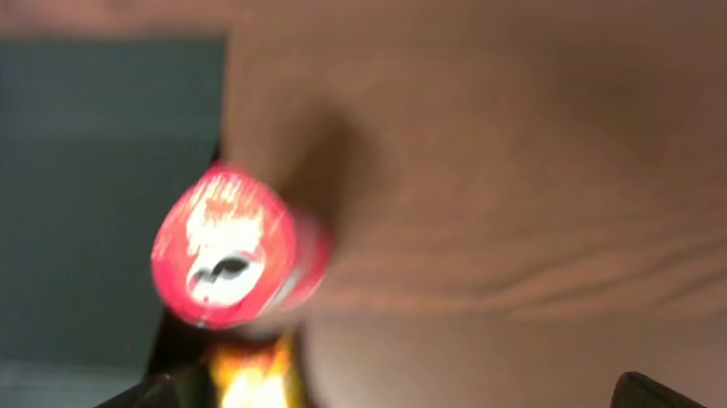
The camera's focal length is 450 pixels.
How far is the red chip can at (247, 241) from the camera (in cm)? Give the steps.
Physical size: about 7.8 cm
Edge pixels: (194, 323), (278, 196)
Size in the image = sqrt((278 - 194)^2 + (323 - 196)^2) = 152 px
Distance = focal length * physical size / size in the image = 450 * 7.8 / 152 = 23.1 cm
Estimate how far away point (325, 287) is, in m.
0.319
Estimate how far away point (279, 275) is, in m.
0.226
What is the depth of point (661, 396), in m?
0.078
